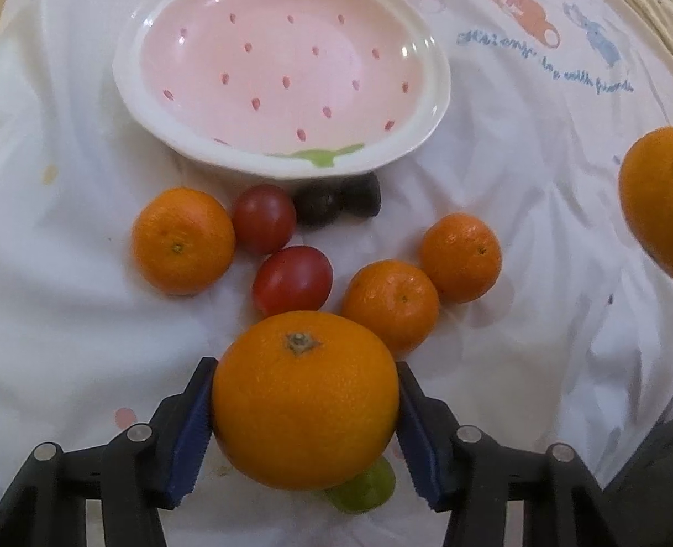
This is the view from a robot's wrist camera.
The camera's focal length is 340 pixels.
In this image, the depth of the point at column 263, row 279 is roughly 14 cm.
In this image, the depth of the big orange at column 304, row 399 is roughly 9 cm.
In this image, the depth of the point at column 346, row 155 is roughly 16 cm.
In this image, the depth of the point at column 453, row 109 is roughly 19 cm.
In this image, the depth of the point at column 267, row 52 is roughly 18 cm.
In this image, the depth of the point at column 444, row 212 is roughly 18 cm.
